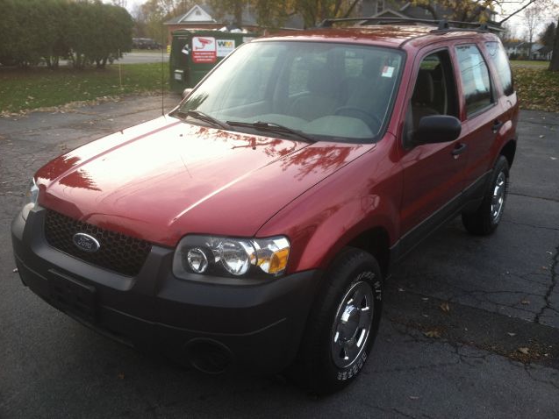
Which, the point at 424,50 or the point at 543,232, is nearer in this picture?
the point at 424,50

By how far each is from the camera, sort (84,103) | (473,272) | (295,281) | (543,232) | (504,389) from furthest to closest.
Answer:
(84,103)
(543,232)
(473,272)
(504,389)
(295,281)

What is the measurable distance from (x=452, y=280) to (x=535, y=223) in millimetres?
1922

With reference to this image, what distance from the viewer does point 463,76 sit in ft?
13.5

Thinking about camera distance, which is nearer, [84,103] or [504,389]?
[504,389]

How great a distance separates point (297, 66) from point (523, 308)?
2376 mm

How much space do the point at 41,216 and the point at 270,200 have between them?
4.02 feet

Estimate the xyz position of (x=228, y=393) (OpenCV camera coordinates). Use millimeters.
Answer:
(-271, 978, 2849)

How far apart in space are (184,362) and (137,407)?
21.4 inches

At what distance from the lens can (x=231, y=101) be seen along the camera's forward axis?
149 inches

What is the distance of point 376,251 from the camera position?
126 inches

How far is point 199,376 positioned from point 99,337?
0.75 m

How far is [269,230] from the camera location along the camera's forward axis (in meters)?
2.30

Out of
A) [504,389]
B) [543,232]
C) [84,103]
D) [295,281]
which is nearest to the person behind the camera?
[295,281]

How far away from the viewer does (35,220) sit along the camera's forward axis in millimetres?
2757

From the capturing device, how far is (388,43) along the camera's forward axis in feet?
11.8

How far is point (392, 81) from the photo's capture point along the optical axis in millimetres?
3374

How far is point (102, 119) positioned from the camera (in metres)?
11.2

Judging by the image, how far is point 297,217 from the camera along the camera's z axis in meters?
2.39

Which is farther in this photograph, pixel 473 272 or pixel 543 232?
pixel 543 232

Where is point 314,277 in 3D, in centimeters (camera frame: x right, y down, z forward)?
(16, 30, 240)

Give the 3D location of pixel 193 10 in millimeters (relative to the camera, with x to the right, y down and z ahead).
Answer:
(-10518, -24413, 65491)

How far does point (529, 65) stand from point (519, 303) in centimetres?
3530
